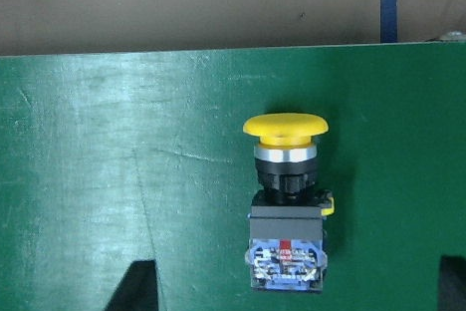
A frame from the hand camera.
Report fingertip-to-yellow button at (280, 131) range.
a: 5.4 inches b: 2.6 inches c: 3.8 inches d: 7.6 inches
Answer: b
